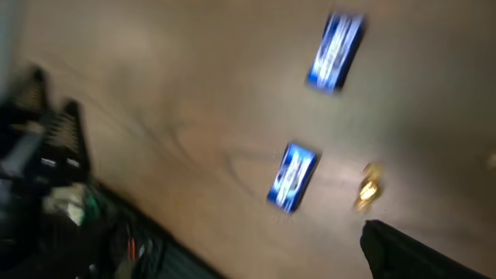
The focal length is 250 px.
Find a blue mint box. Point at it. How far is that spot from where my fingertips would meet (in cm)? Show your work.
Where the fingertips would meet: pixel (247, 219), depth ≈ 9.9 cm
Blue mint box: pixel (343, 32), depth ≈ 26.5 cm
Forward = object depth - fingertip depth = 26.5 - 9.9 = 16.6 cm
Right of the fingertips ≈ 10.1 cm
Down from the fingertips ≈ -14.5 cm
Total distance = √(forward² + right² + down²) = √(16.6² + 10.1² + (-14.5)²) = 24.2 cm
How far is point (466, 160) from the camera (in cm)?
24.0
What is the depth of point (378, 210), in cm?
27.9
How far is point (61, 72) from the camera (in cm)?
57.9
